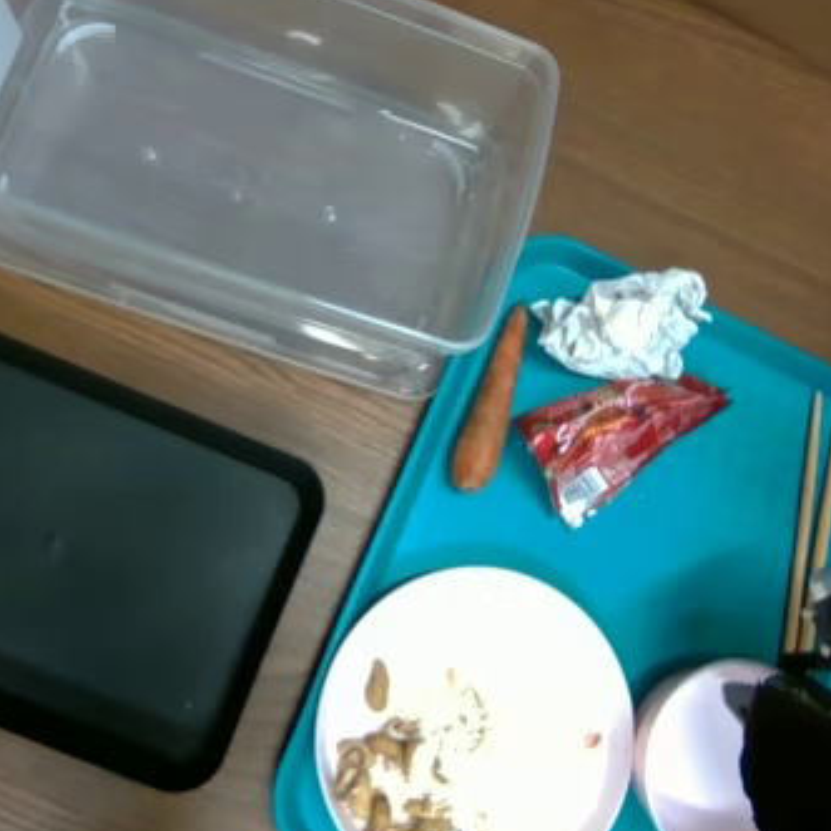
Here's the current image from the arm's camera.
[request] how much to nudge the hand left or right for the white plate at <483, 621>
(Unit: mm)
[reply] right 73 millimeters
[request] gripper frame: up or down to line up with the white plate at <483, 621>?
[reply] down
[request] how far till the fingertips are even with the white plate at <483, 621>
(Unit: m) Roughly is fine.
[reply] 0.31 meters
